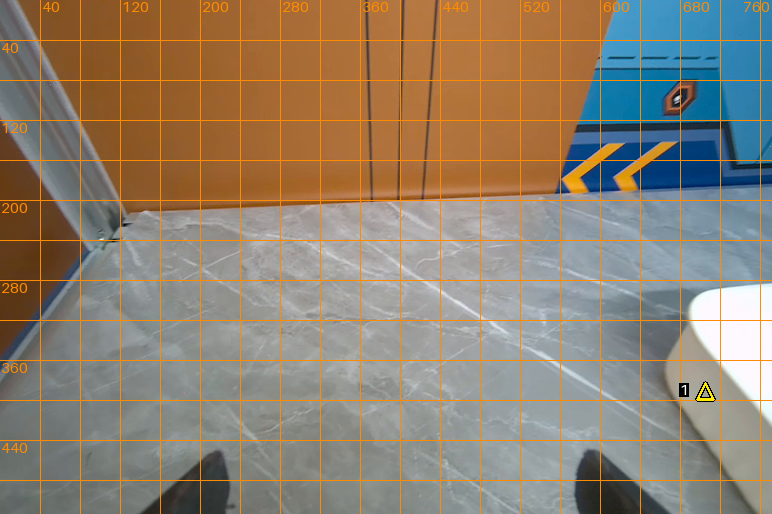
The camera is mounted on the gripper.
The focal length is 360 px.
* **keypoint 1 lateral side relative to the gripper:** right
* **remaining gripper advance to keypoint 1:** 4.7 inches
